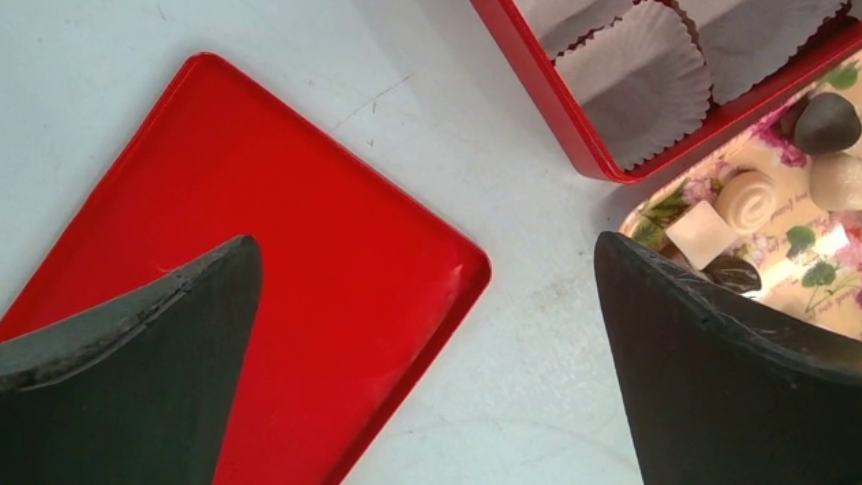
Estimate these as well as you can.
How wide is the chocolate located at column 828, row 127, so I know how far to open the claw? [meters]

0.033 meters

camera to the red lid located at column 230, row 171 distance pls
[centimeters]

32.2 centimeters

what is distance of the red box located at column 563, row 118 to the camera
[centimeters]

28.0 centimeters

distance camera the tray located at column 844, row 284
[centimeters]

31.9 centimeters

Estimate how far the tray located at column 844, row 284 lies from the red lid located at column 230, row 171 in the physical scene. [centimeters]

34.3 centimeters

